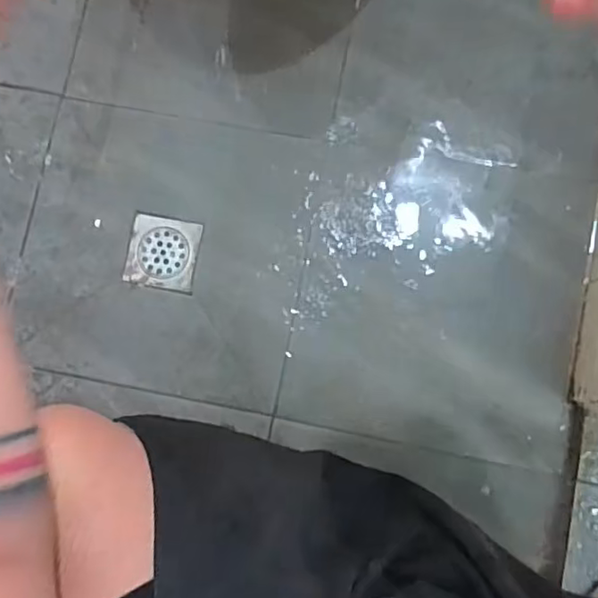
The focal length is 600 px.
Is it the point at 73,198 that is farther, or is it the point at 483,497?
the point at 73,198

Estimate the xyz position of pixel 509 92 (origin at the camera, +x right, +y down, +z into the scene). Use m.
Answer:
(0.296, -0.291, 0.839)

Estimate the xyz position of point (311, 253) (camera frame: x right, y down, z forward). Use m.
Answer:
(0.018, -0.064, 0.833)

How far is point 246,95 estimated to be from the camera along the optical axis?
87.4 centimetres

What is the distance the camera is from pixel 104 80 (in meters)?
0.887

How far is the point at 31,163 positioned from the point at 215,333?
1.217ft

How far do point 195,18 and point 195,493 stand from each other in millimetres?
720

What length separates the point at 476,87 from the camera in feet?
2.780

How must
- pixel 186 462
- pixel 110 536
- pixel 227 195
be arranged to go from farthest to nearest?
pixel 227 195 > pixel 186 462 > pixel 110 536

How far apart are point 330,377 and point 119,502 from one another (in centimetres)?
45.3

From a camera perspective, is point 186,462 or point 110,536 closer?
point 110,536

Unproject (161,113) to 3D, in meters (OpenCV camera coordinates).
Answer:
(-0.202, -0.271, 0.872)

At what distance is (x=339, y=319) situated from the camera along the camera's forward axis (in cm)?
82.5

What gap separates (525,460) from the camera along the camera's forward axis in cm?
77.4

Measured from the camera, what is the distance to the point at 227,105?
87.1 cm

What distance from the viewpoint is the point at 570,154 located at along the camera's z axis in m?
0.821

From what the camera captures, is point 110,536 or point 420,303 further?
point 420,303

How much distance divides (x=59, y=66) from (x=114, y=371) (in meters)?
0.461

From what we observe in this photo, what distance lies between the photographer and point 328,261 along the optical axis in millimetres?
830

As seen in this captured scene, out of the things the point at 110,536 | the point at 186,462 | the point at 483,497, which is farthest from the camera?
the point at 483,497

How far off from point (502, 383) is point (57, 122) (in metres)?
0.733

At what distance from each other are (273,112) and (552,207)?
41.5 centimetres

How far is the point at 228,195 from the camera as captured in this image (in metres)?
0.855
